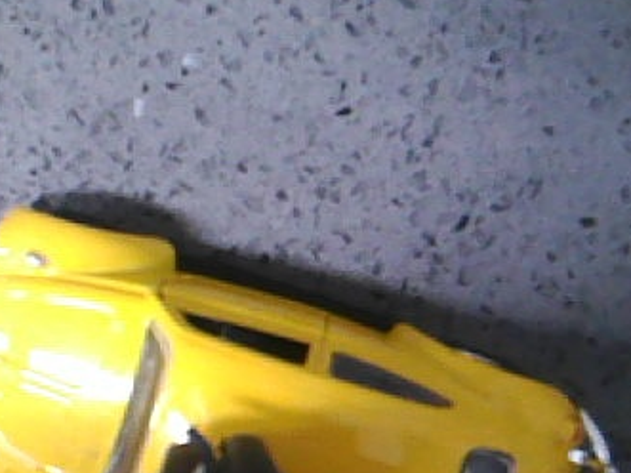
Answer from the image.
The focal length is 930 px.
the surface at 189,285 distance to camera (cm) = 14
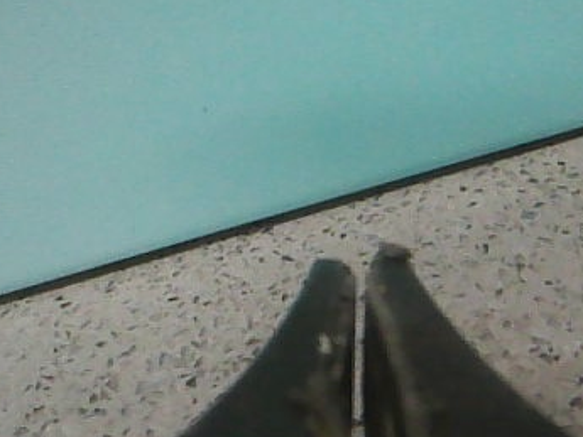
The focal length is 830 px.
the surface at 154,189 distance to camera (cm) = 19
